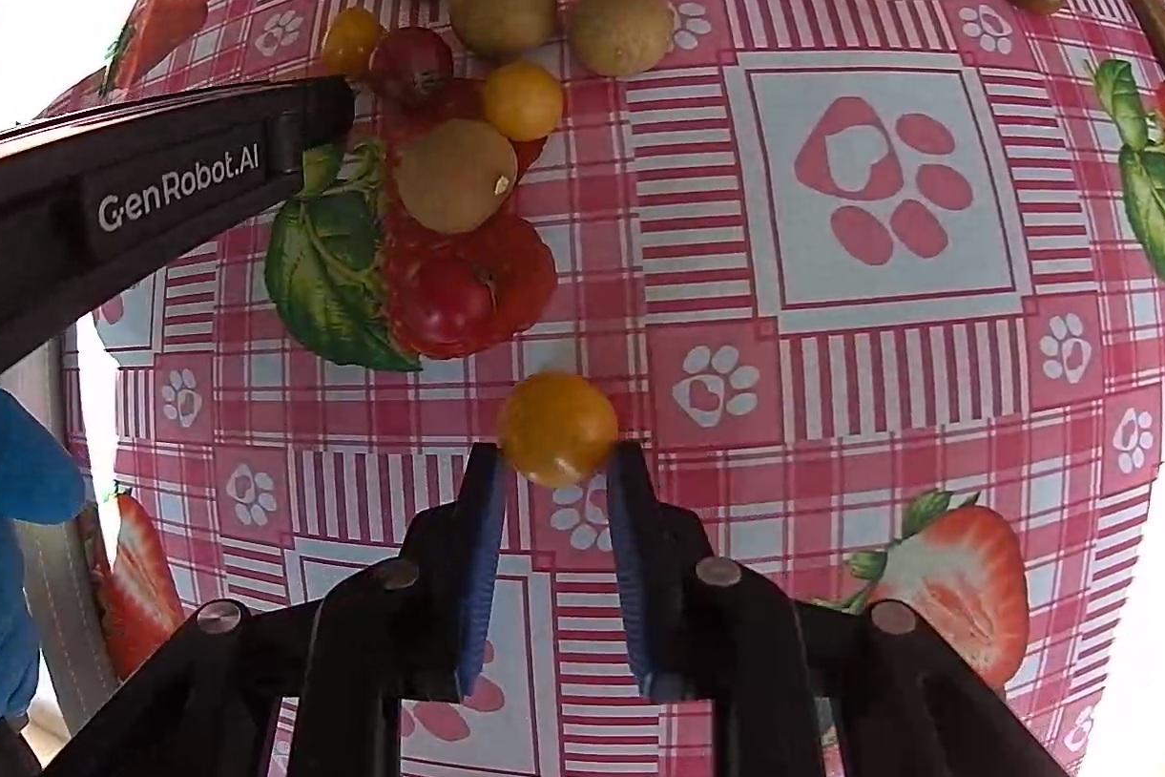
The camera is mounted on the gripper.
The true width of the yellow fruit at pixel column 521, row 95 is 1.9 centimetres.
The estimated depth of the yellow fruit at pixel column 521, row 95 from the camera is 13.0 centimetres.
